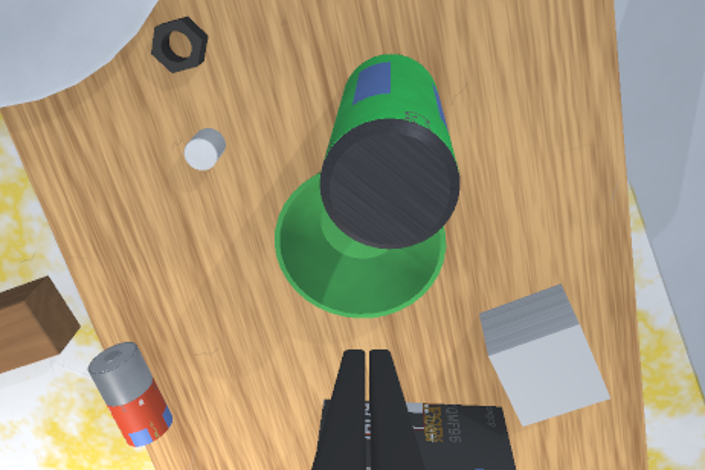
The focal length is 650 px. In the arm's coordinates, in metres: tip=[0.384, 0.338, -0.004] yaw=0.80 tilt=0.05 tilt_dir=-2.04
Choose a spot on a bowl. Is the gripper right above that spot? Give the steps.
Bowl: at (347, 263)
Where the gripper would land: (375, 208)
Gap right in the image ≈ -0.020 m
Gap up in the image ≈ -0.094 m
Image right, in the arm's axes = (cos(yaw), sin(yaw)) = (cos(0.80), sin(0.80)) = (0.697, 0.717)
Image up, in the arm's axes = (-sin(yaw), cos(yaw)) = (-0.717, 0.697)
Move = gap right × image right + gap up × image up = -0.020 × (0.697, 0.717) + (-0.094) × (-0.717, 0.697) = (0.053, -0.080) m
Target = tip + move = (0.384, 0.338) + (0.053, -0.080) = (0.437, 0.258) m
Length of the move = √(0.053² + (-0.080)²) = 0.096 m
Lined up (within 0.02 m)? 0.096 ≥ 0.02, so no
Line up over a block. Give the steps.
Block: at (542, 356)
Where the gripper would land: (375, 208)
Gap right in the image ≈ 0.094 m
Gap up in the image ≈ -0.131 m
Image right, in the arm's axes = (cos(yaw), sin(yaw)) = (cos(0.80), sin(0.80)) = (0.697, 0.717)
Image up, in the arm's axes = (-sin(yaw), cos(yaw)) = (-0.717, 0.697)
Move = gap right × image right + gap up × image up = 0.094 × (0.697, 0.717) + (-0.131) × (-0.717, 0.697) = (0.159, -0.024) m
Target = tip + move = (0.384, 0.338) + (0.159, -0.024) = (0.543, 0.314) m
Length of the move = √(0.159² + (-0.024)²) = 0.161 m
Lined up already (within 0.02 m)? 0.161 ≥ 0.02, so no
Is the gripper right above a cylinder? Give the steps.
Cylinder: at (205, 148)
Where the gripper would land: (375, 208)
Gap right in the image ≈ -0.097 m
Gap up in the image ≈ -0.016 m (measured in the arm's xy plane; from this camera angle, the point appears above the landing spot)
Image right, in the arm's axes = (cos(yaw), sin(yaw)) = (cos(0.80), sin(0.80)) = (0.697, 0.717)
Image up, in the arm's axes = (-sin(yaw), cos(yaw)) = (-0.717, 0.697)
Move = gap right × image right + gap up × image up = -0.097 × (0.697, 0.717) + (-0.016) × (-0.717, 0.697) = (-0.056, -0.081) m
Target = tip + move = (0.384, 0.338) + (-0.056, -0.081) = (0.328, 0.257) m
Length of the move = √((-0.056)² + (-0.081)²) = 0.098 m
Lined up (within 0.02 m)? 0.098 ≥ 0.02, so no
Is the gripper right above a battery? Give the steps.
Battery: at (130, 394)
Where the gripper would land: (375, 208)
Gap right in the image ≈ -0.157 m
Gap up in the image ≈ -0.179 m
Image right, in the arm's axes = (cos(yaw), sin(yaw)) = (cos(0.80), sin(0.80)) = (0.697, 0.717)
Image up, in the arm's axes = (-sin(yaw), cos(yaw)) = (-0.717, 0.697)
Move = gap right × image right + gap up × image up = -0.157 × (0.697, 0.717) + (-0.179) × (-0.717, 0.697) = (0.019, -0.237) m
Target = tip + move = (0.384, 0.338) + (0.019, -0.237) = (0.403, 0.101) m
Length of the move = √(0.019² + (-0.237)²) = 0.238 m
Lined up (within 0.02 m)? 0.238 ≥ 0.02, so no
